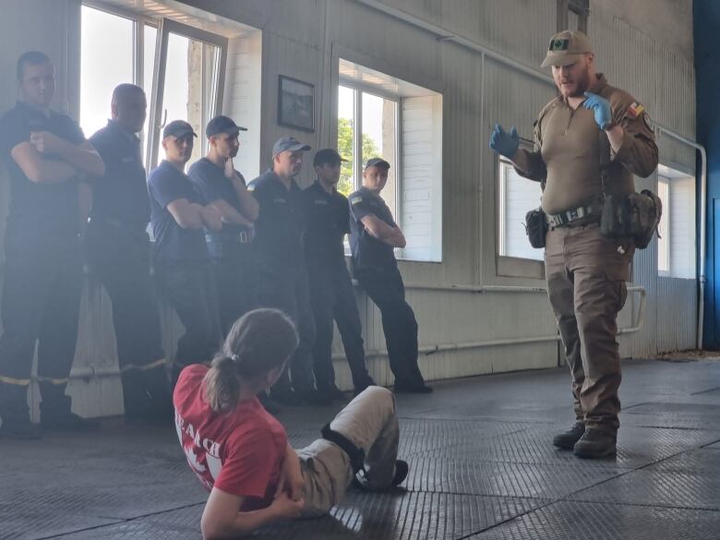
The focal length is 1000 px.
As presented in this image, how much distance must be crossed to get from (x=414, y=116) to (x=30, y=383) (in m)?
4.83

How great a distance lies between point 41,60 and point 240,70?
7.80 feet

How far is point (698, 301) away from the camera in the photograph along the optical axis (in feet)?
49.0

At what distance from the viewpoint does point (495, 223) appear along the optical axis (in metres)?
9.87

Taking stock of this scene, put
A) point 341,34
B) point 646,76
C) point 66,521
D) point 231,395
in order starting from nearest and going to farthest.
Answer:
1. point 231,395
2. point 66,521
3. point 341,34
4. point 646,76

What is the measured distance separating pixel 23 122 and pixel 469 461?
263cm

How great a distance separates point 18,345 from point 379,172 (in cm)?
327

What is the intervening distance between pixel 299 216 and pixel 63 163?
6.53 feet

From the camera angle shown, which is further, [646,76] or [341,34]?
[646,76]

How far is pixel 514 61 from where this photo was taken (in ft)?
33.5

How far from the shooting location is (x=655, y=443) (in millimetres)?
4648

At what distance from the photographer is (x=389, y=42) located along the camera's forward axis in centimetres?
837

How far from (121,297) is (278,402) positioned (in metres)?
1.47

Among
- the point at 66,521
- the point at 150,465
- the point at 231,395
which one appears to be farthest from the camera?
the point at 150,465

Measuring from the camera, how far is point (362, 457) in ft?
9.81

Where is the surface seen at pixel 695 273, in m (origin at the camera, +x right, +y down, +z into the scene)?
(4.99, 0.05, 14.87)

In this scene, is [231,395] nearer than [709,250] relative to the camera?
Yes

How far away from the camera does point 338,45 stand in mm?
7750

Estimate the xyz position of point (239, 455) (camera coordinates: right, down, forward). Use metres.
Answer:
(-0.30, 0.46, 2.46)

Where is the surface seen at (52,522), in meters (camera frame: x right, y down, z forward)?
(-0.91, 0.74, 2.95)

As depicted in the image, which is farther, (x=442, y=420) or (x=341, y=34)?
(x=341, y=34)

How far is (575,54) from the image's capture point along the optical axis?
13.7ft

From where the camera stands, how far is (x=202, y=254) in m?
5.58
